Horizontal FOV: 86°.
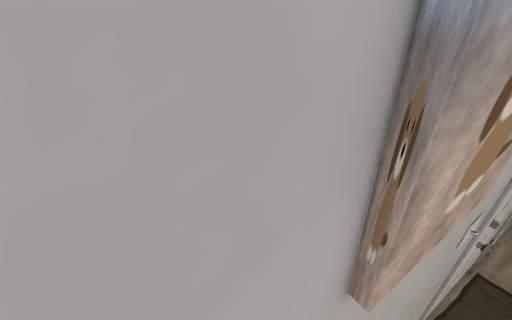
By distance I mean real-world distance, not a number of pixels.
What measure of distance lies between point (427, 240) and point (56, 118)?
0.370 metres

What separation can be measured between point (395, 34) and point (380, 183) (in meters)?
0.116

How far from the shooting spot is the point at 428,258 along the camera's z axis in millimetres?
597

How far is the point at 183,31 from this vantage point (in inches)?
3.33

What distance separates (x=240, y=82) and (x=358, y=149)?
11.1cm

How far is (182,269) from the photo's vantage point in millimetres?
137

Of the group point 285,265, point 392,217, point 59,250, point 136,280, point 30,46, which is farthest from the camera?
point 392,217

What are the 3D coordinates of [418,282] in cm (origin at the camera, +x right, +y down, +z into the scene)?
(40.9, 30.8, 68.9)

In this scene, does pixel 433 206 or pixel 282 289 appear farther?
pixel 433 206

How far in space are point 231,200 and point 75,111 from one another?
77mm

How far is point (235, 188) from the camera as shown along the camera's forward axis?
132 mm

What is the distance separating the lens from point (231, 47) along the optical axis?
0.096 m

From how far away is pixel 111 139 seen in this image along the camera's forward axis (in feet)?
0.287

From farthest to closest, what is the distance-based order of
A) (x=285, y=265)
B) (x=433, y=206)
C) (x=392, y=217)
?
(x=433, y=206) > (x=392, y=217) > (x=285, y=265)

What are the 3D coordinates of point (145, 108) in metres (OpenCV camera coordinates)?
(-0.036, -0.017, 0.089)

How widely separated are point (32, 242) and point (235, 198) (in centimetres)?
7.8

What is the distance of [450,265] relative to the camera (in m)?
0.980

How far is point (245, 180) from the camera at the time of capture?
0.133 meters

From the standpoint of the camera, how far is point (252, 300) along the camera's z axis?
0.199 meters

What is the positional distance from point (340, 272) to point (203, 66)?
0.267 metres

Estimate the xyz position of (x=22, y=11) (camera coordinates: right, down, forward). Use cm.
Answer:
(-5.3, -3.4, 6.2)

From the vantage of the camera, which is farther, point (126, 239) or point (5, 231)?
point (126, 239)

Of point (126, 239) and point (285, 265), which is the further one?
point (285, 265)
